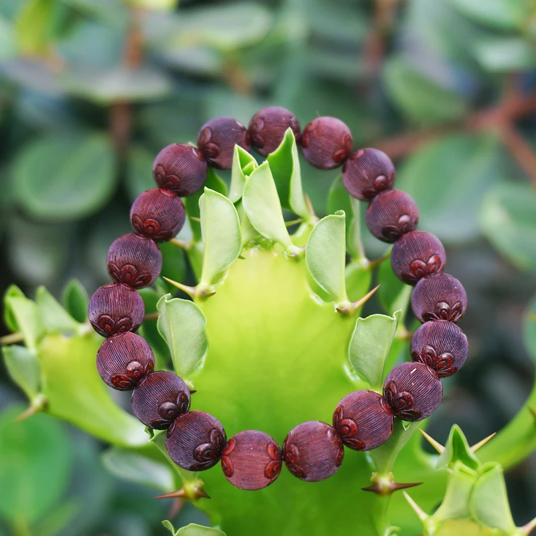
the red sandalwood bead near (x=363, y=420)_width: 1.2 cm.
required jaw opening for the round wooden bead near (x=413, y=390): 1.2 cm.
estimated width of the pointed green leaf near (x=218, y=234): 0.8 cm.
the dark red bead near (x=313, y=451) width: 1.2 cm.
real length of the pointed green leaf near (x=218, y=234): 1.9 cm.
